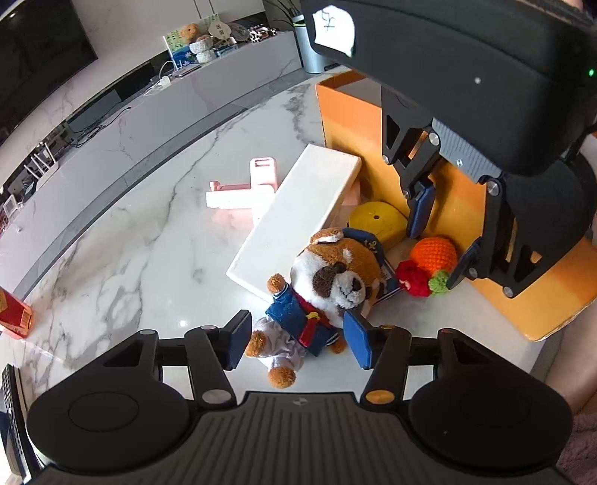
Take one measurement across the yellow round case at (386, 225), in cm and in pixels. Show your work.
Real size ≈ 5.2 cm
Edges: (357, 206), (405, 238)
Apparent size = sqrt((405 - 357)^2 + (238 - 206)^2) = 58 px
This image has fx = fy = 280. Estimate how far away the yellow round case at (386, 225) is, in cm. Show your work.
Depth = focal length * real size / apparent size = 280 * 5.2 / 58 = 25.1 cm
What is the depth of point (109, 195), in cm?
121.9
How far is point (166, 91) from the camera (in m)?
1.212
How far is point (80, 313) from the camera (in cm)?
27.5
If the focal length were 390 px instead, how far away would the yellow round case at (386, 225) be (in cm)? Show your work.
Depth = focal length * real size / apparent size = 390 * 5.2 / 58 = 35.0 cm
